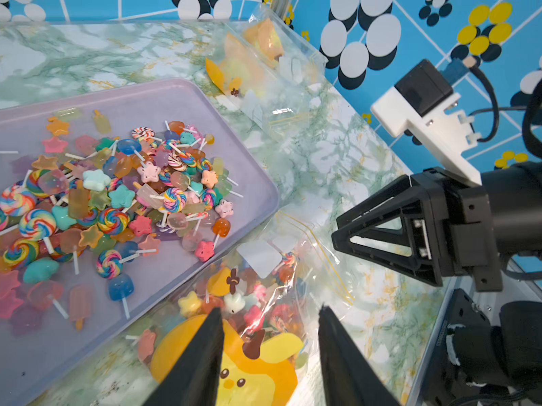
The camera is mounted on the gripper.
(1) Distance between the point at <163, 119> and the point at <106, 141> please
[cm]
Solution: 9.4 cm
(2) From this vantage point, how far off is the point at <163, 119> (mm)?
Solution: 338 mm
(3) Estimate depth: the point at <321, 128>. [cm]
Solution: 48.6 cm
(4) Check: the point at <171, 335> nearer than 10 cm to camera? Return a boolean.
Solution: false
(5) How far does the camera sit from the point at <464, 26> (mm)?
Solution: 428 mm
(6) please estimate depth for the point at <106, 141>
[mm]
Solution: 266 mm
